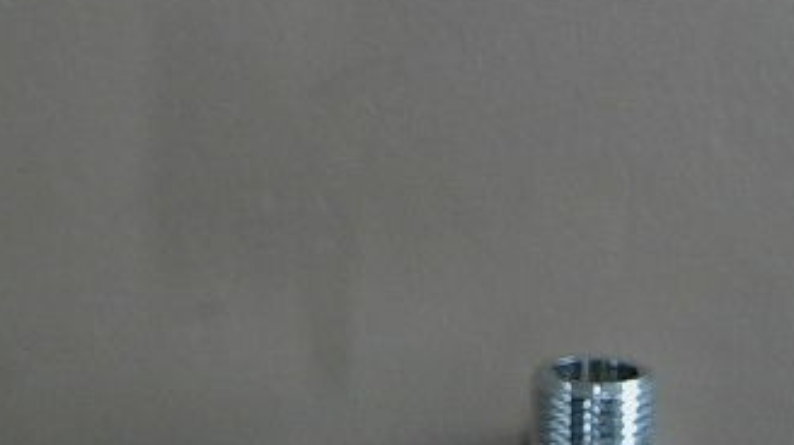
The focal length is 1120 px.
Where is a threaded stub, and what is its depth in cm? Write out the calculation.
Location: (594, 400)
Edge pixels: (536, 409), (652, 409)
Apparent size = 652 − 536 = 116 px
Real size ≈ 1.8 cm
Depth = focal length × real size / apparent size = 1120 × 1.8 / 116 = 17.4 cm
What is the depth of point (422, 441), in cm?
21.2
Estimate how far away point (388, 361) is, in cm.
21.2
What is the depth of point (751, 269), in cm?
20.8
